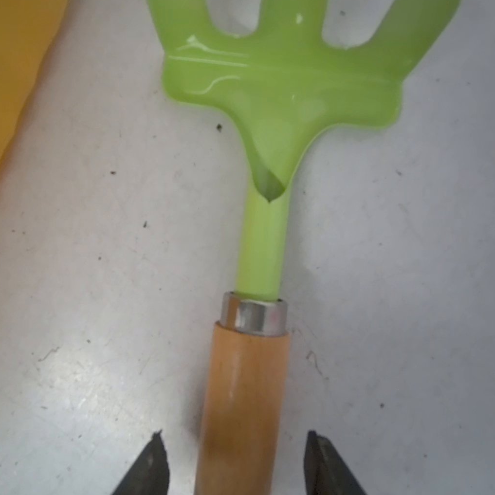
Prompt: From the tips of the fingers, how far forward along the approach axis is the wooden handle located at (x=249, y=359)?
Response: 0.006 m

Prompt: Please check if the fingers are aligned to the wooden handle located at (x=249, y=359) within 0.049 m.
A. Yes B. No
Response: A. Yes

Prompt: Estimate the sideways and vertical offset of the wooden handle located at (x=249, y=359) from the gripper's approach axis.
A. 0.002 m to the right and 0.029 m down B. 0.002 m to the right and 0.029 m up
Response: B. 0.002 m to the right and 0.029 m up

